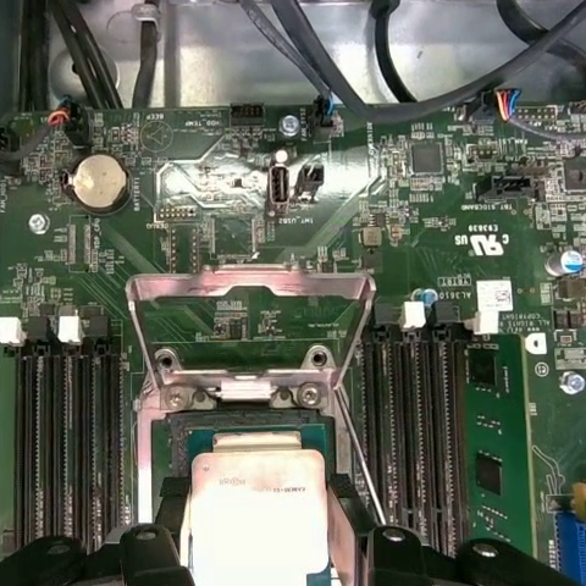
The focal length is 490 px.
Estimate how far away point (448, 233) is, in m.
0.181
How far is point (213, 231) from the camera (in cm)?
18.0
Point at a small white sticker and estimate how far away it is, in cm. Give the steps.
Location: (495, 293)
Edges: (477, 295), (512, 295)
Apparent size = 512 − 477 = 35 px
Real size ≈ 1.3 cm
Depth = focal length × real size ÷ apparent size = 490 × 1.3 ÷ 35 = 18.2 cm
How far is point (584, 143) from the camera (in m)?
0.184
